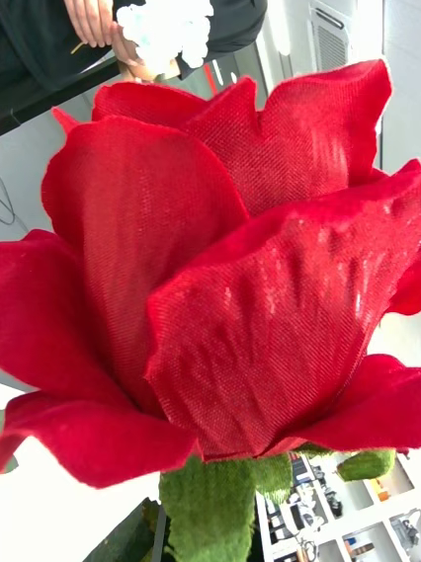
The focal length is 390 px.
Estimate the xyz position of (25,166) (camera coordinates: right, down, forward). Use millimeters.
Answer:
(-1338, -830, 2793)

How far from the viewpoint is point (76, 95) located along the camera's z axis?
1364 mm

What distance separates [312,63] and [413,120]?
176.8 centimetres

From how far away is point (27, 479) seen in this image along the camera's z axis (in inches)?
19.57

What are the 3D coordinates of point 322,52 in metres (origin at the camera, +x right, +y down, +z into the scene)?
(1.233, -2.516, 4.196)

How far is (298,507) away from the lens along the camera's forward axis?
8.736 feet

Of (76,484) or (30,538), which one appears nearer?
(30,538)

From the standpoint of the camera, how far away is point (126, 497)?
0.703 meters

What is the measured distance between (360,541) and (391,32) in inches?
215.31

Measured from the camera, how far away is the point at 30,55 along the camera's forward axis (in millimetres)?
793

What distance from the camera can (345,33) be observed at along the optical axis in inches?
143.31

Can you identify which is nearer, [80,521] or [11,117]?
[80,521]

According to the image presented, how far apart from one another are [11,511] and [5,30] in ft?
2.699

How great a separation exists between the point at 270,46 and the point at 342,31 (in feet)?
6.126

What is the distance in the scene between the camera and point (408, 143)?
11.558 ft

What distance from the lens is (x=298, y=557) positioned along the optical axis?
243.5cm

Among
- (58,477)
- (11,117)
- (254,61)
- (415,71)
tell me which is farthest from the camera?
(254,61)
